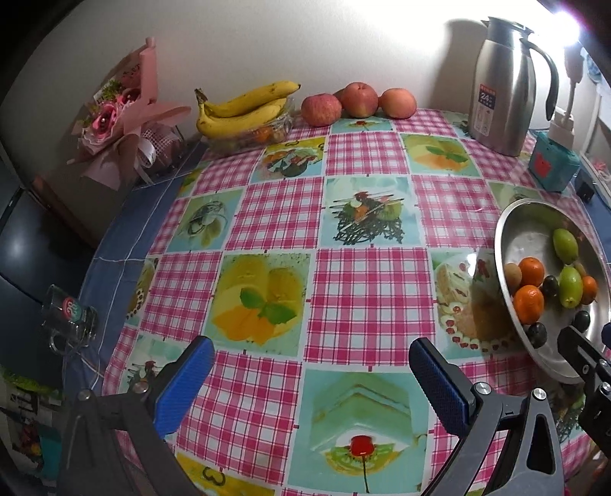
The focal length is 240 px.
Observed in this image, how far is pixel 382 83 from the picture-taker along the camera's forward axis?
14.35 inches

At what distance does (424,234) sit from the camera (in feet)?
0.80

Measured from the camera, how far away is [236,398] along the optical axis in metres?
0.20

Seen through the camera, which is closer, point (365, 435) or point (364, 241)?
point (365, 435)

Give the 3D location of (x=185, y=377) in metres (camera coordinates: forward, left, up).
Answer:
(0.076, 0.049, -0.043)

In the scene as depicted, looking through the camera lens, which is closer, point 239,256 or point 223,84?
point 239,256

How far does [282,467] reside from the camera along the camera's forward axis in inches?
5.96

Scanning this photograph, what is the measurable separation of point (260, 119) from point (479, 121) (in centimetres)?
40.7

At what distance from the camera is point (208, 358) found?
0.10m

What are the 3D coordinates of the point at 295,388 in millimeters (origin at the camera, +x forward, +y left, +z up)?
(195, 13, -110)

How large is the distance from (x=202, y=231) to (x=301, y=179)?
0.552 ft

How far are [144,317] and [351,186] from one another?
13.76 inches

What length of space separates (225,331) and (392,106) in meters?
0.47

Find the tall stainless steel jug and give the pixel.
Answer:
(503,83)

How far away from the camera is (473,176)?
0.27 metres

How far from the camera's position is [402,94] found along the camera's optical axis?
33.1 cm

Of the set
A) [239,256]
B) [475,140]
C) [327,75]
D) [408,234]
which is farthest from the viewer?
[327,75]

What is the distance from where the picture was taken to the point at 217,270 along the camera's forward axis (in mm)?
283

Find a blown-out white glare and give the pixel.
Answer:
(564, 22)
